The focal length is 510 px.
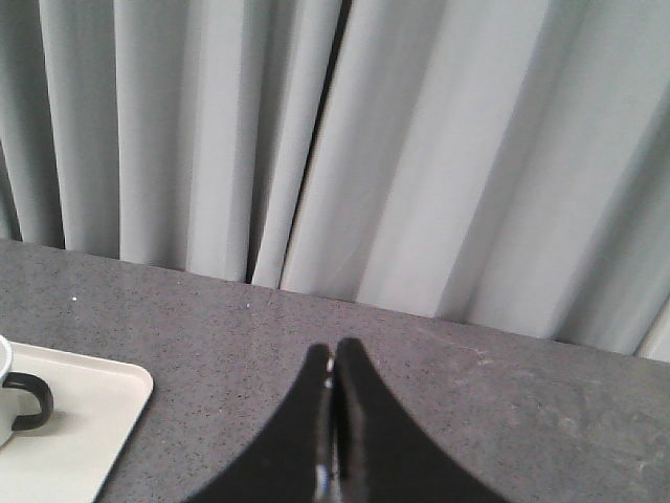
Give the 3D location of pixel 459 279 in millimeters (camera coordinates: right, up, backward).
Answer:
(183, -57, -743)

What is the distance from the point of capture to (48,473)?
0.47m

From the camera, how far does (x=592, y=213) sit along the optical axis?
2.205ft

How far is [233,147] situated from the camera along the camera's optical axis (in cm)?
64.8

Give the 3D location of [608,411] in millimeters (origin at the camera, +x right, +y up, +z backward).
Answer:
(351, -217, -658)

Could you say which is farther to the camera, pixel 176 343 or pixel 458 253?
pixel 458 253

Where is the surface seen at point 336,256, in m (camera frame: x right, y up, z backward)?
(0.007, -0.024, -0.751)

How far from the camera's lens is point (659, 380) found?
0.73m

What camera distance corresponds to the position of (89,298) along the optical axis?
0.68m

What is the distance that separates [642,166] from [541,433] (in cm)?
35.4

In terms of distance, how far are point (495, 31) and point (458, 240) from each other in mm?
260

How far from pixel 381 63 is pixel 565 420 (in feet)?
1.59

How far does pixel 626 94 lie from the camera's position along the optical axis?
0.61 metres

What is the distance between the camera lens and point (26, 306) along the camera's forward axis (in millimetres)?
649

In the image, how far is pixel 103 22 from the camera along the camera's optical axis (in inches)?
24.68

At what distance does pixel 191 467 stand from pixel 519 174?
0.53 metres

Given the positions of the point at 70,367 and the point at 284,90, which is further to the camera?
the point at 284,90

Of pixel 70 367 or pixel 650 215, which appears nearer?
pixel 70 367

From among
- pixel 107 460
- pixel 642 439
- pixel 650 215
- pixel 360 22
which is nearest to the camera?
pixel 107 460

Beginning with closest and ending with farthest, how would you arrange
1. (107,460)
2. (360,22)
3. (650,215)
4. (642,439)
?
1. (107,460)
2. (360,22)
3. (642,439)
4. (650,215)

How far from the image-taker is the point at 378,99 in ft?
2.07

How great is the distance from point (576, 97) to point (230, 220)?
0.47m

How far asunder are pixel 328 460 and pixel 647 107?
668mm
